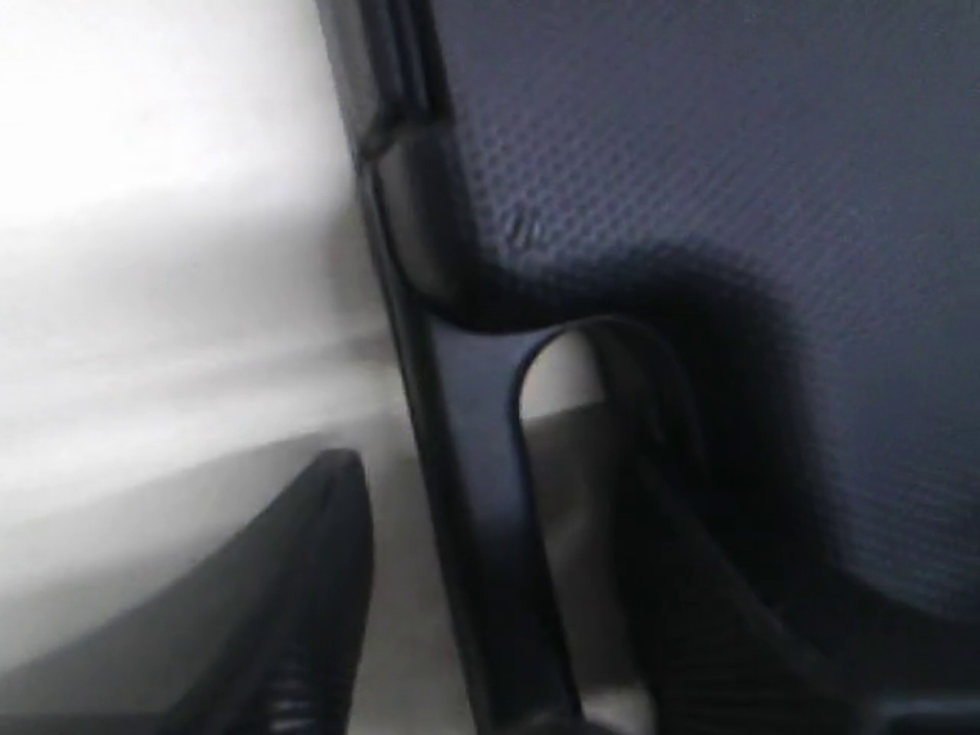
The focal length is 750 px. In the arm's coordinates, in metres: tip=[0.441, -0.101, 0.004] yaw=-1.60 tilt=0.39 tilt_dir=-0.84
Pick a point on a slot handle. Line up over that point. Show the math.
Slot handle: pixel (467, 458)
Going straight down, the gripper lands at: (497, 534)
Gap right in the picture ≈ -0.007 m
Gap up in the picture ≈ 0.016 m
Picture right, in the arm's axes = (cos(yaw), sin(yaw)) = (cos(-1.60), sin(-1.60)) = (-0.029, -1.000)
Picture up, in the arm's axes = (-sin(yaw), cos(yaw)) = (1.000, -0.029)
Move = gap right × picture right + gap up × picture up = -0.007 × (-0.029, -1.000) + 0.016 × (1.000, -0.029) = (0.016, 0.007) m
Target = tip + move = (0.441, -0.101) + (0.016, 0.007) = (0.457, -0.094) m
Length of the move = √(0.016² + 0.007²) = 0.017 m
Already lined up (within 0.02 m)? 0.017 < 0.02, so yes
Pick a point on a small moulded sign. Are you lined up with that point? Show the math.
Small moulded sign: pixel (525, 231)
Going straight down, the gripper lands at: (497, 534)
Gap right in the picture ≈ -0.005 m, after correcting for the viewing angle (in raw pixels, the point is right of the landing spot)
Gap up in the picture ≈ 0.047 m
Picture right, in the arm's axes = (cos(yaw), sin(yaw)) = (cos(-1.60), sin(-1.60)) = (-0.029, -1.000)
Picture up, in the arm's axes = (-sin(yaw), cos(yaw)) = (1.000, -0.029)
Move = gap right × picture right + gap up × picture up = -0.005 × (-0.029, -1.000) + 0.047 × (1.000, -0.029) = (0.047, 0.004) m
Target = tip + move = (0.441, -0.101) + (0.047, 0.004) = (0.488, -0.097) m
Length of the move = √(0.047² + 0.004²) = 0.047 m
Lined up (within 0.02 m)? 0.047 ≥ 0.02, so no
